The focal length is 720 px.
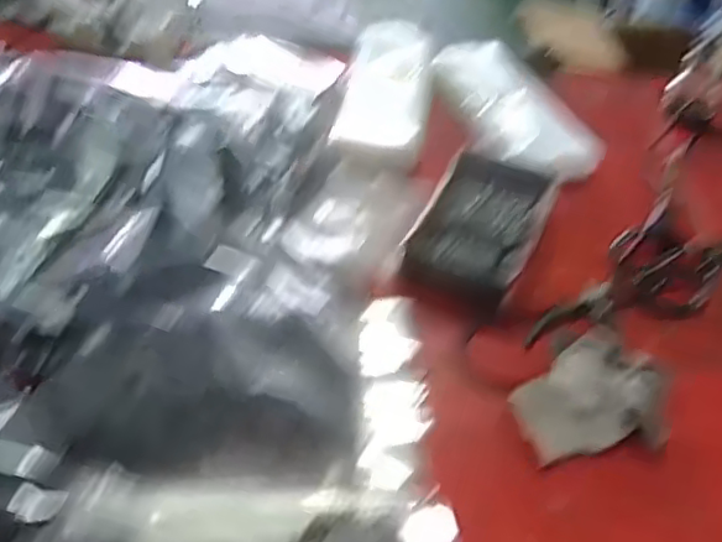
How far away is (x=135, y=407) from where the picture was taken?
59.2cm

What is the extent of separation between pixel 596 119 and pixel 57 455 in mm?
789

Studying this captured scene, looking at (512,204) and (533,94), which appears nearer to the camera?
(512,204)

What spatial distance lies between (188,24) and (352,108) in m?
0.31

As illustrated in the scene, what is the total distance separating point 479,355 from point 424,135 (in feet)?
1.08

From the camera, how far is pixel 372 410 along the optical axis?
0.64 m

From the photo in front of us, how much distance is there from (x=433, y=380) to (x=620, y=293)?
0.757 ft

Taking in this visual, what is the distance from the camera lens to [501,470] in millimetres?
593

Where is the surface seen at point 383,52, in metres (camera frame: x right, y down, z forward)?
(0.037, -0.310, 1.025)

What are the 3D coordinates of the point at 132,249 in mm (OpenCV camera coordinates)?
(-184, -18, 627)

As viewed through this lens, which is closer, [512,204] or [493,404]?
[493,404]

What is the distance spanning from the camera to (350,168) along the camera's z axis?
2.787ft

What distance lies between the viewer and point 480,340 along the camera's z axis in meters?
0.70

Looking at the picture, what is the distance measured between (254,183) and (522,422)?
369 millimetres

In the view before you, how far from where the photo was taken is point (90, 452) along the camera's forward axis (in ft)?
1.90

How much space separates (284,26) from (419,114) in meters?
0.36

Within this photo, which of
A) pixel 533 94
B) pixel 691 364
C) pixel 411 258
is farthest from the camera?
pixel 533 94

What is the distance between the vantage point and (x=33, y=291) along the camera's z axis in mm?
624

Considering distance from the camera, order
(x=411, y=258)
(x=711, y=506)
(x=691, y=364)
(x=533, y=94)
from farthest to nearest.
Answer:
(x=533, y=94), (x=411, y=258), (x=691, y=364), (x=711, y=506)

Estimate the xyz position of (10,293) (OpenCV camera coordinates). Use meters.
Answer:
(-0.270, 0.018, 0.609)

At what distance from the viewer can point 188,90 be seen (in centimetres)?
86.0

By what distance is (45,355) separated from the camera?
64.1cm

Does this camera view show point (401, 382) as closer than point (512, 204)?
Yes
